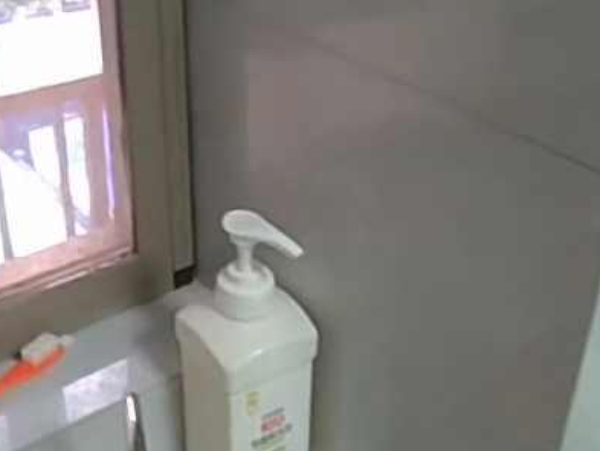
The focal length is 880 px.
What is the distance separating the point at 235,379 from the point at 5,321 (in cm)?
18.7

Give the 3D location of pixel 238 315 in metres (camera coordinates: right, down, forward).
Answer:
(-0.042, 0.062, 0.613)

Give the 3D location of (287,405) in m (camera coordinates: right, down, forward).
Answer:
(-0.009, 0.132, 0.653)

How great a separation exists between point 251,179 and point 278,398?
0.601ft

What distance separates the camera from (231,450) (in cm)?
64.3

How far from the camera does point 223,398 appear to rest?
24.40 inches

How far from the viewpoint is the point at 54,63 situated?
2.971ft

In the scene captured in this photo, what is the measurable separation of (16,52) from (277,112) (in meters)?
0.359

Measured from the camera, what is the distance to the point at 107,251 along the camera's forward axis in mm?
701

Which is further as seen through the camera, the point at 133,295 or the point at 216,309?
the point at 133,295

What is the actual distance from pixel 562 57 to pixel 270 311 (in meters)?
0.391

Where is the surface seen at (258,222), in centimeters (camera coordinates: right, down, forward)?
(-2.7, -0.2, 58.7)

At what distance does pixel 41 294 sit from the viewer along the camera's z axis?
676 millimetres

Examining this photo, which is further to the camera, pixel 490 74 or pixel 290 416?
pixel 490 74

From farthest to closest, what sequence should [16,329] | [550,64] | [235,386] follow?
[550,64] > [16,329] > [235,386]

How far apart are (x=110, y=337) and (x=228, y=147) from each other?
178 mm

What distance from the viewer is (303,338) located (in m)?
0.628

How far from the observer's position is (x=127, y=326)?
72.6 centimetres

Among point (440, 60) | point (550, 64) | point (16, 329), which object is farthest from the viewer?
point (440, 60)

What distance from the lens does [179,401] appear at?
0.688 metres

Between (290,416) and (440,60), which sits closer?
(290,416)

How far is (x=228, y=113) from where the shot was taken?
710mm

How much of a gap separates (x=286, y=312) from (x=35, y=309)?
0.642 feet
